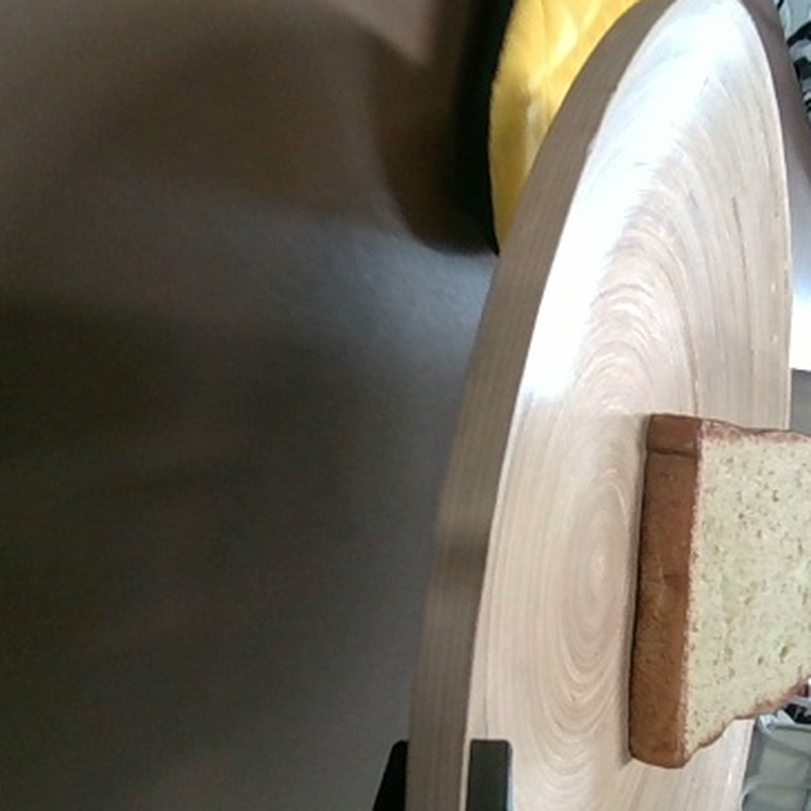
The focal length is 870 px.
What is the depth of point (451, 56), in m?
0.279
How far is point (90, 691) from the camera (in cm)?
19.2
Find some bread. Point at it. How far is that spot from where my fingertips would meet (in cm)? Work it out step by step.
Where the fingertips would meet: pixel (452, 790), depth ≈ 16.4 cm
Bread: pixel (745, 504), depth ≈ 29.3 cm
Ahead = object depth - fingertip depth = 29.3 - 16.4 = 12.9 cm
Right of the fingertips ≈ 9.1 cm
Down from the fingertips ≈ -4.9 cm
Distance = √(ahead² + right² + down²) = √(12.9² + 9.1² + (-4.9)²) = 16.5 cm
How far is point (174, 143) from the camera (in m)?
0.187
